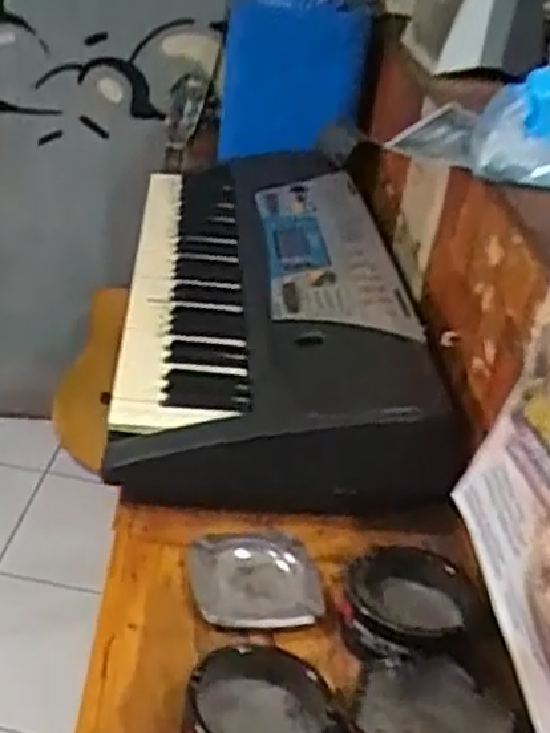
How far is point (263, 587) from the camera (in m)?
0.773
